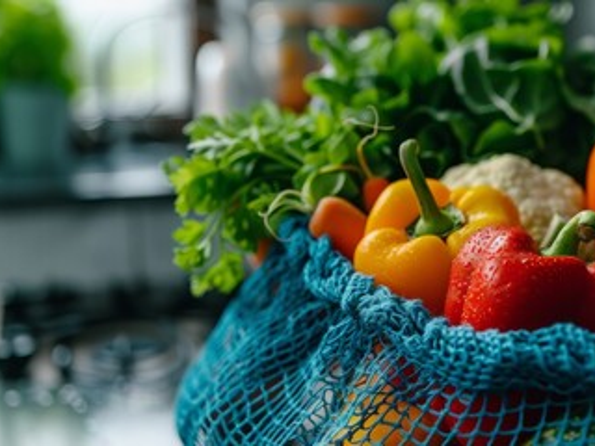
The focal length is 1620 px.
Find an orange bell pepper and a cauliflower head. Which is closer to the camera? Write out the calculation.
Orange bell pepper: pixel (428, 231), depth ~ 79.6 cm
Cauliflower head: pixel (523, 188), depth ~ 88.1 cm
Comparison: 79.6 < 88.1
Closer: orange bell pepper
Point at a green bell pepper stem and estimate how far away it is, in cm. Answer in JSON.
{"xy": [426, 199], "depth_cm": 79.1}
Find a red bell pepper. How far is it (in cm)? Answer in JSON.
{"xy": [538, 281], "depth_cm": 71.6}
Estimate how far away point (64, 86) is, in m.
2.13
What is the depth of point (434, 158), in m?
0.95
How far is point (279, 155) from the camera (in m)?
0.92
